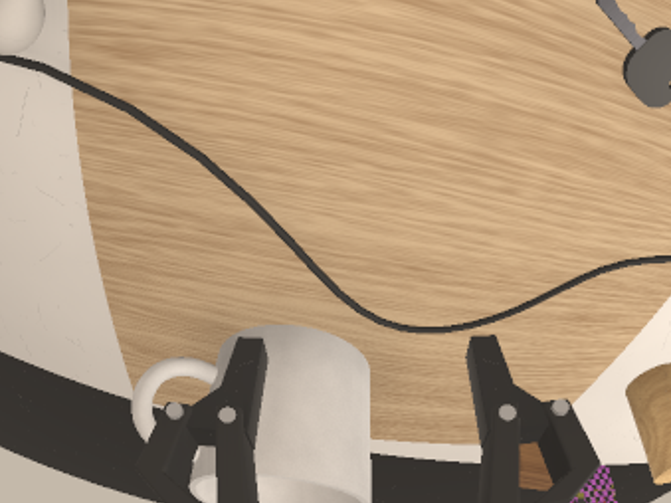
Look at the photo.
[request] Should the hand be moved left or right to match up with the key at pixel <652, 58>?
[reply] right
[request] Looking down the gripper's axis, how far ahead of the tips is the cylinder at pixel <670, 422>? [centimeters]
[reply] 2.3 cm
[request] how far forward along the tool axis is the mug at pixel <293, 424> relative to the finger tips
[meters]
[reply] 0.010 m
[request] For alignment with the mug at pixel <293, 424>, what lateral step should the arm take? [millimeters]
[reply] left 31 mm
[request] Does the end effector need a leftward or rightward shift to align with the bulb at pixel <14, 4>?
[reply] left
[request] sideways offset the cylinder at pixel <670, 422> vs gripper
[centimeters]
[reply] right 19.1 cm
